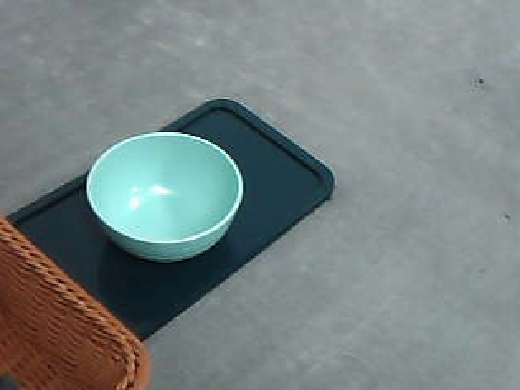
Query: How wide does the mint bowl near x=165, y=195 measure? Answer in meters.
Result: About 0.122 meters
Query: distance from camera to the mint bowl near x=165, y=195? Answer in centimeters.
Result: About 65.3 centimeters
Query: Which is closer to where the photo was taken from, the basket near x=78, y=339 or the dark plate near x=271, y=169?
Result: The basket
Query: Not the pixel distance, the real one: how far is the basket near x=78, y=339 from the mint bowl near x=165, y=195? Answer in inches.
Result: About 7.0 inches
